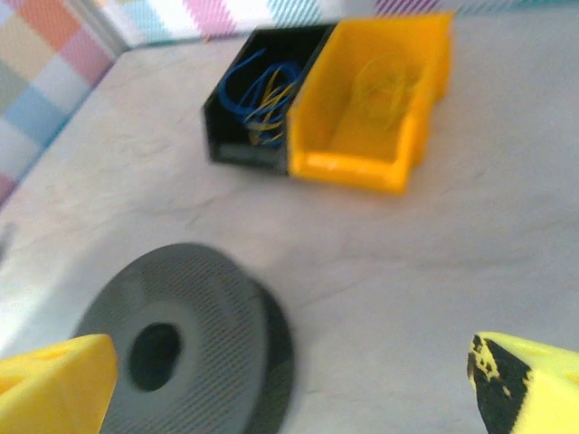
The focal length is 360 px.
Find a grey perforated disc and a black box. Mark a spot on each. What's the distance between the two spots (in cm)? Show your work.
Grey perforated disc: at (182, 316), depth ~ 29.1 cm
Black box: at (294, 44), depth ~ 43.9 cm
Offset across the image ~ 31.1 cm
Depth offset = 43.9 - 29.1 = 14.8 cm
Distance = sqrt(offset across the image**2 + depth offset**2) = sqrt(31.1**2 + 14.8**2) = 34.4 cm
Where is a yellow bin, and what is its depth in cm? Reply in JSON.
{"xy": [358, 113], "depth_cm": 41.4}
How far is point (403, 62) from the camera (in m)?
0.39
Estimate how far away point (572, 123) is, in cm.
32.0
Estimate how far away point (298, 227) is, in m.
0.38
